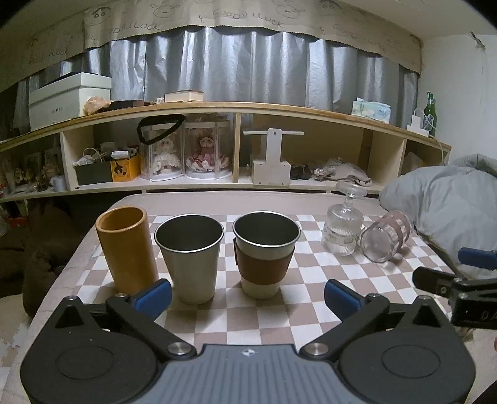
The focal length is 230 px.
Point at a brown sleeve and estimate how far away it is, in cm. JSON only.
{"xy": [265, 271], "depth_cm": 28.0}
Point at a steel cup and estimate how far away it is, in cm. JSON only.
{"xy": [190, 252], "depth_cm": 23.8}
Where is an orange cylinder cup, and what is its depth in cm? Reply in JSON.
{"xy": [127, 249], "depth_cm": 24.7}
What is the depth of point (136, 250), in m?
0.255
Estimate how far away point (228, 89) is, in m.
0.924
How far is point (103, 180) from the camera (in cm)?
79.9
